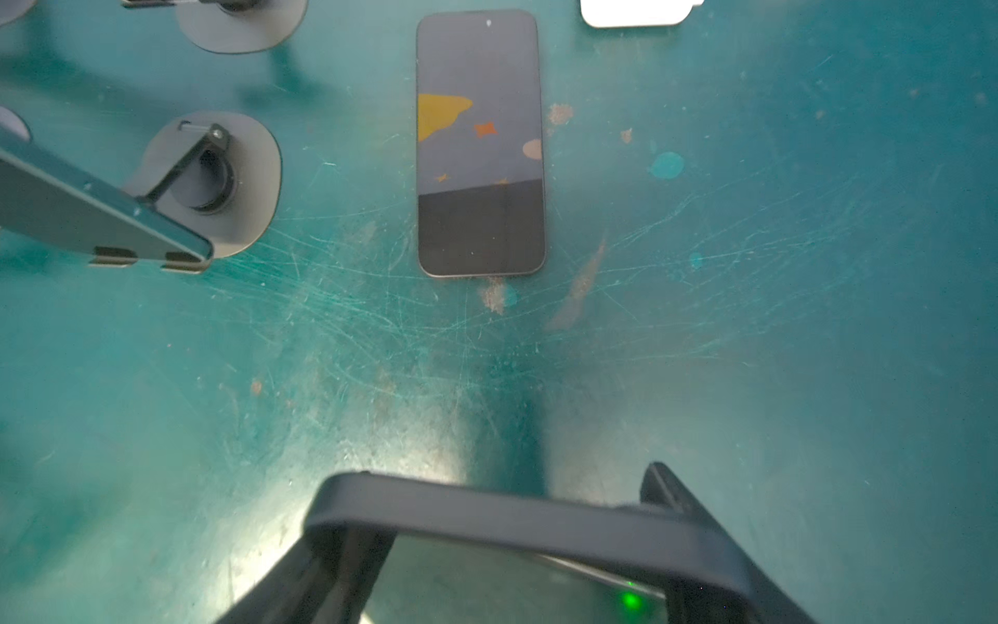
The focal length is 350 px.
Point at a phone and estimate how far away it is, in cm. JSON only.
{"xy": [480, 159], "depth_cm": 19.6}
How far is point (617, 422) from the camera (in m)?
0.182
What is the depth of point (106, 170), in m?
0.202
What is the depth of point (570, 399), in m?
0.183
